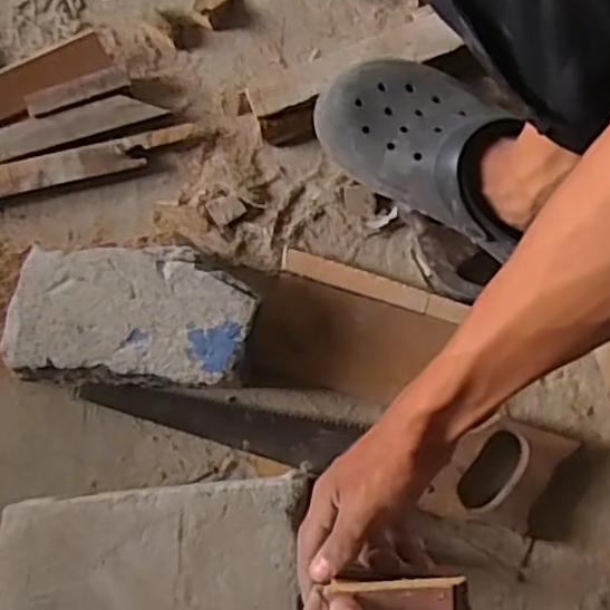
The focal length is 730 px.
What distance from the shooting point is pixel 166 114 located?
69.6 cm

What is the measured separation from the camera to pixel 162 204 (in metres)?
0.702

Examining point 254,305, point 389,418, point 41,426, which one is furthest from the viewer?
point 41,426

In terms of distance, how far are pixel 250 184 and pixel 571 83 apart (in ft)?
1.113

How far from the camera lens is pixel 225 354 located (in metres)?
0.604

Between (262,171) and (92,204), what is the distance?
166 mm

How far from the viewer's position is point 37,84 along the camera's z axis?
2.337ft

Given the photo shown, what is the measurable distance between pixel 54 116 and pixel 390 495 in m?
0.482

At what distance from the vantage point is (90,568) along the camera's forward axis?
59.2 cm

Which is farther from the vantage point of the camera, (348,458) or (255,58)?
(255,58)

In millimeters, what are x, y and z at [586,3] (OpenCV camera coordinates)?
(138, -148, 357)

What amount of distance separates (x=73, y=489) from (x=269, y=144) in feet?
1.201

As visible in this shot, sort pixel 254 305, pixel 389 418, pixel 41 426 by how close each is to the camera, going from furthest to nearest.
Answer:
pixel 41 426
pixel 254 305
pixel 389 418

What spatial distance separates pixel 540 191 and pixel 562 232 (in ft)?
0.651

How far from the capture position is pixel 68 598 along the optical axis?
0.588m

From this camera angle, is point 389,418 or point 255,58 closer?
point 389,418

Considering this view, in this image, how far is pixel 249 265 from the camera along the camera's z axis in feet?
2.252

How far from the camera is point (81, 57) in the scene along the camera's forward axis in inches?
27.91

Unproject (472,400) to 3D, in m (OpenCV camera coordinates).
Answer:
(0.094, 0.054, 0.413)

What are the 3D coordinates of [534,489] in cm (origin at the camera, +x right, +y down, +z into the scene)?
(19.5, 15.6, 61.9)

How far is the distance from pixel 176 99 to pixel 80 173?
0.388 ft

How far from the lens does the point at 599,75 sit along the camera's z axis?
40.2 centimetres

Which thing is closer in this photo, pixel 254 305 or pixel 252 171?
pixel 254 305
